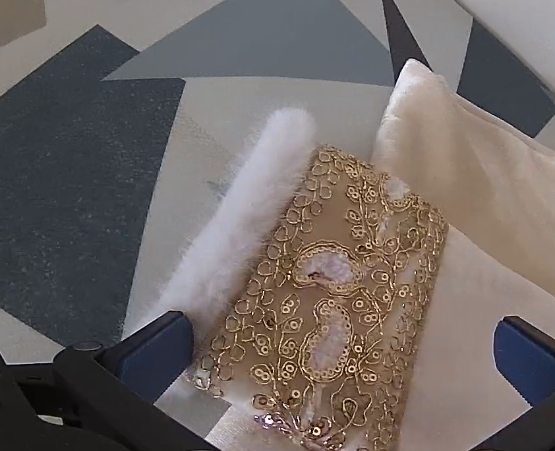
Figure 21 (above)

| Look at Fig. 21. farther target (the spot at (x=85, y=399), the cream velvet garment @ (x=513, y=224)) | cream velvet garment @ (x=513, y=224) |
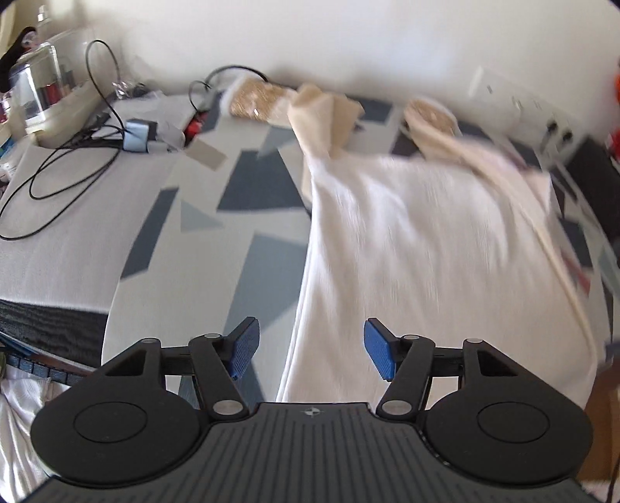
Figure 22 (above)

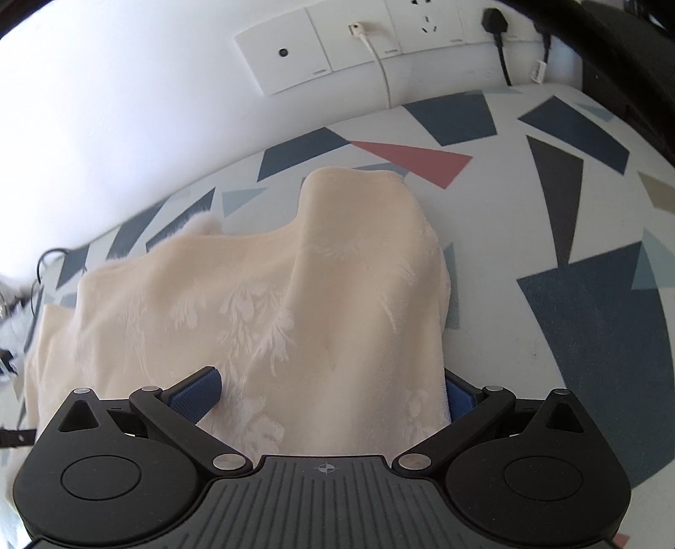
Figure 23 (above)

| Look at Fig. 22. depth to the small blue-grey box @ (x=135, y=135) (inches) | 15 |
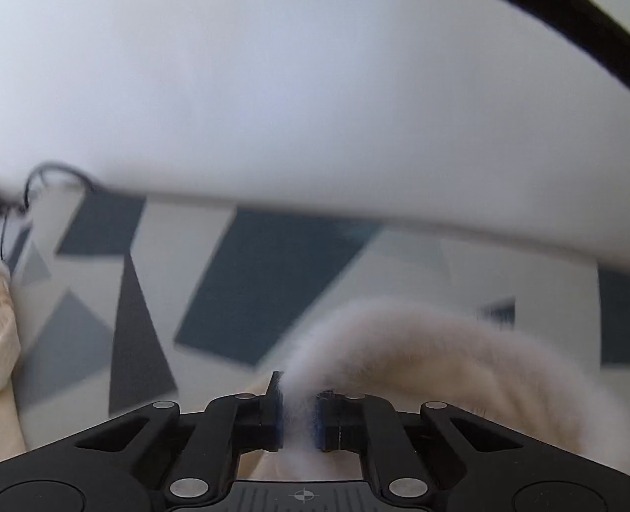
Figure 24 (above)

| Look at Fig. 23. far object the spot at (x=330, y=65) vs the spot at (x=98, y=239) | spot at (x=98, y=239) |
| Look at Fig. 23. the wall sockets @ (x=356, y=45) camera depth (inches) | 11 |
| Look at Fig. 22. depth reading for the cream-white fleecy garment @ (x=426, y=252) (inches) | 13 |
